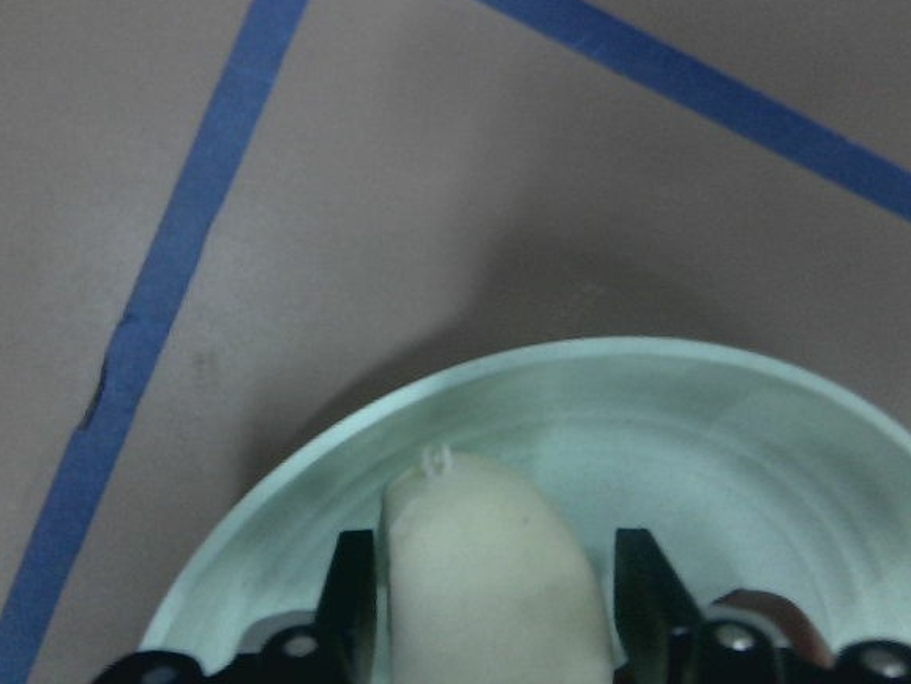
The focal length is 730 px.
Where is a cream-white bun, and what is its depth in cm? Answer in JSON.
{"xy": [472, 550], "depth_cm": 13.6}
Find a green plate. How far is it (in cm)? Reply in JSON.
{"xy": [717, 432], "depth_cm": 16.1}
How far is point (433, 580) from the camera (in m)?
0.13
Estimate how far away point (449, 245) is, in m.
0.16
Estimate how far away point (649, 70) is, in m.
0.16
